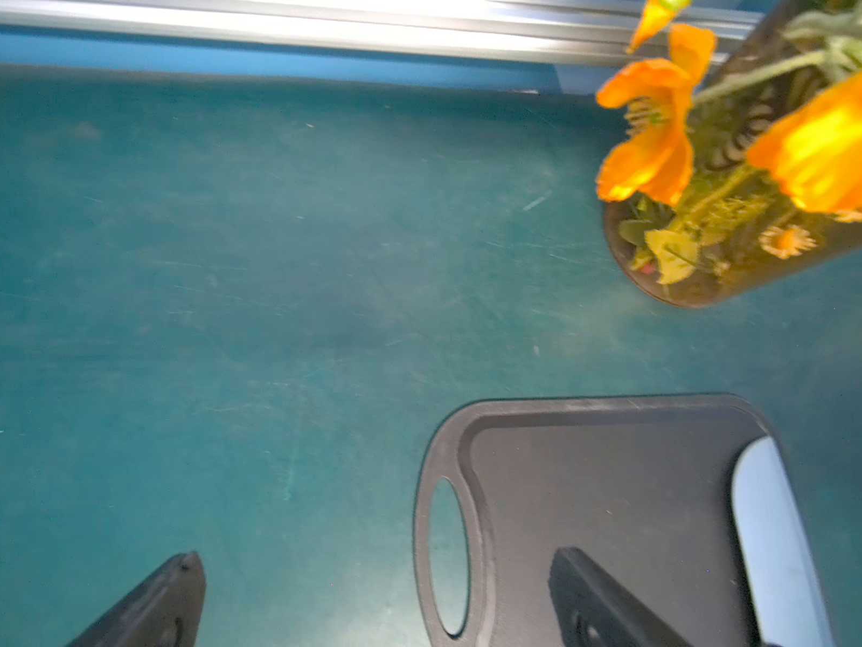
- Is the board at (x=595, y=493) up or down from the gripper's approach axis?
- Move the gripper down.
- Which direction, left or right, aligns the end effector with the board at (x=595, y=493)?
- Going by the photo, right.
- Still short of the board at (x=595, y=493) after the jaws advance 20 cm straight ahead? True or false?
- false
